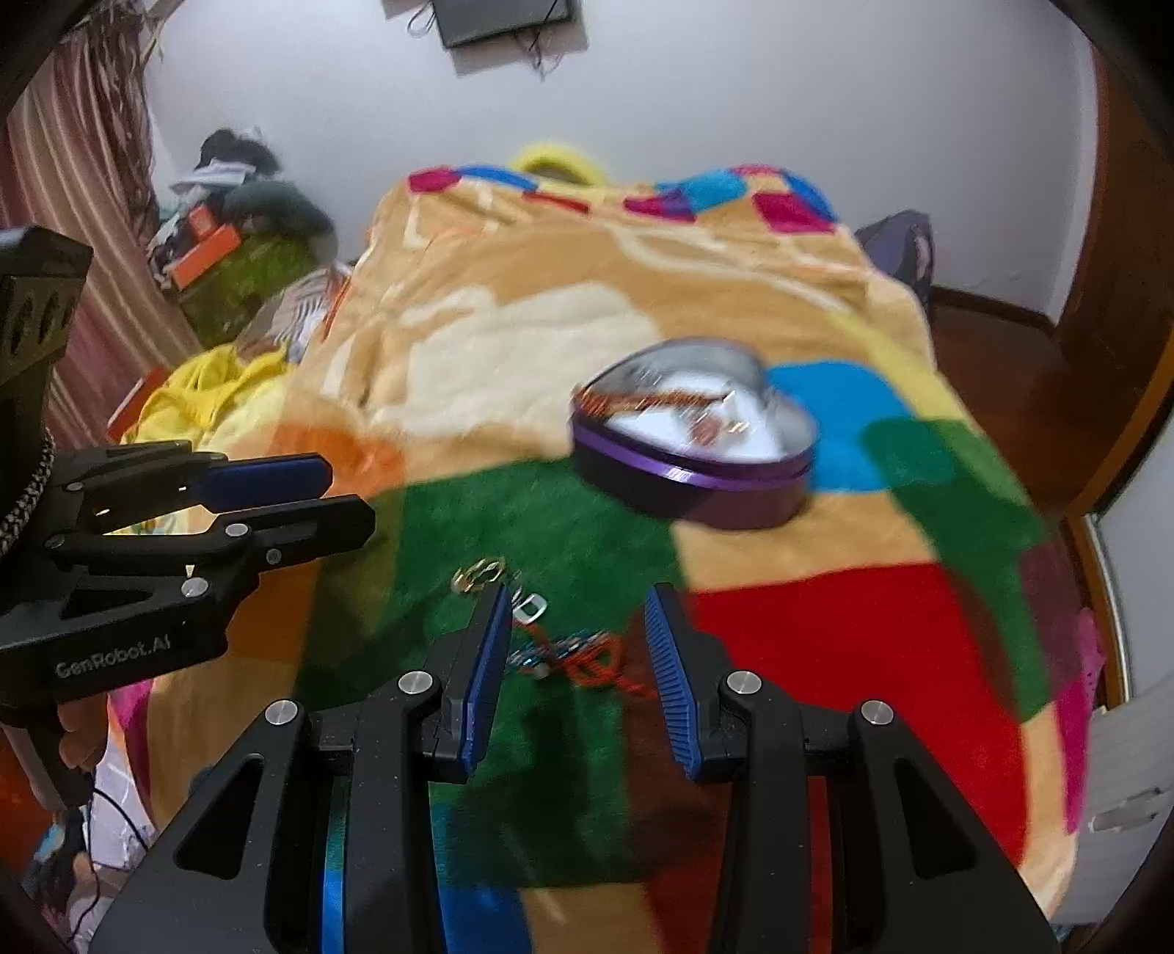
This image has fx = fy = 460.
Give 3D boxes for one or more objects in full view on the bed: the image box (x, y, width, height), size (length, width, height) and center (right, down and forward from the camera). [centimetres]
purple heart-shaped tin: [571, 338, 246, 192]; [10.1, 9.6, 3.0]; [5.0, -2.5, 19.3] cm

